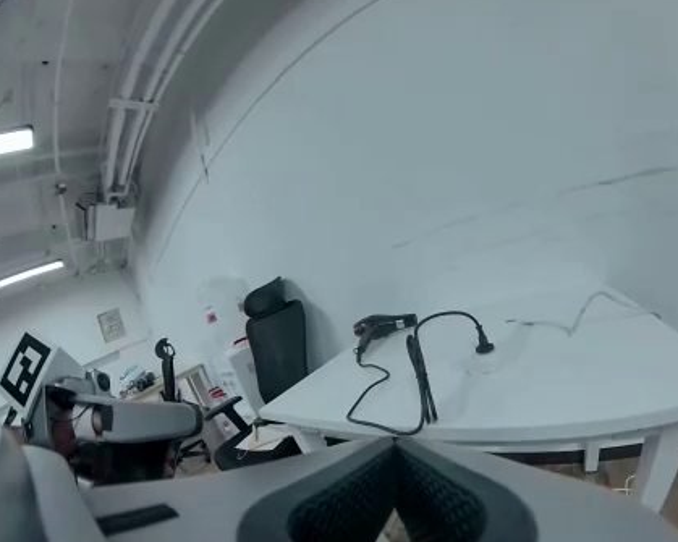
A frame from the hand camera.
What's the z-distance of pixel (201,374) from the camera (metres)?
It's 2.654 metres away.

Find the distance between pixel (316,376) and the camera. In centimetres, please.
Roughly 70.0 centimetres.

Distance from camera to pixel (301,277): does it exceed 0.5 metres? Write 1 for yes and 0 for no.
1

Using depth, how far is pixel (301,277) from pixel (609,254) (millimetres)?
1282 millimetres

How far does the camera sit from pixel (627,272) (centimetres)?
42.4 centimetres or so.

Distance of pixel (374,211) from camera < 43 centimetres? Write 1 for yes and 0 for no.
0

